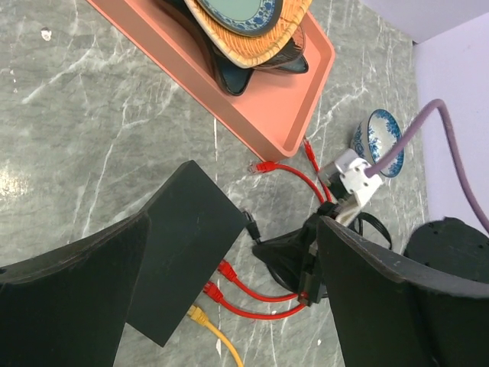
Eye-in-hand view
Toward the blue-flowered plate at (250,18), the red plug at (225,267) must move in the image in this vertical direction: up.
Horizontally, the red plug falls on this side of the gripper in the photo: left
